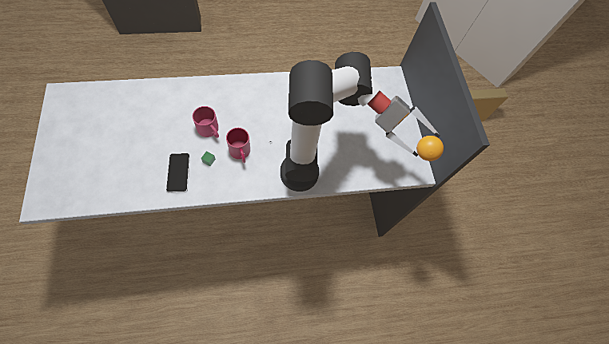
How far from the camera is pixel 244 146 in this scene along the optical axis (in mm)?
1170

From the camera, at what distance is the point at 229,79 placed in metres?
1.368

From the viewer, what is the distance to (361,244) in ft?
6.304

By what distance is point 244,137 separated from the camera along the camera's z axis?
1.236 metres

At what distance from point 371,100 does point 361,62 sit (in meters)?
0.106

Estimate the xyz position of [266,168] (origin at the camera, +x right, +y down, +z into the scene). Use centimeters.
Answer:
(-13.0, -1.4, 123.3)

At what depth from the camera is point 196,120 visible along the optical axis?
48.94 inches

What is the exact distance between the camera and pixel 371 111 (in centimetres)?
136.2

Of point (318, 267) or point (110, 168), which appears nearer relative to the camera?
point (110, 168)

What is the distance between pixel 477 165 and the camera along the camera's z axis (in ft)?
7.132

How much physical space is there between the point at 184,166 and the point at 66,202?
0.371 m

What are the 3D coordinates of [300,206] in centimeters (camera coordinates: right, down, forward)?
(-2.5, 18.8, 197.8)

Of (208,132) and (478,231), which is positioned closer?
(208,132)

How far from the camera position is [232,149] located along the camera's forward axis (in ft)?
3.859

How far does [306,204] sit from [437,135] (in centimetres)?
107.8

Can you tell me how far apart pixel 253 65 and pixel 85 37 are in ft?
3.638

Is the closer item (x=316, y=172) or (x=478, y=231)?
(x=316, y=172)
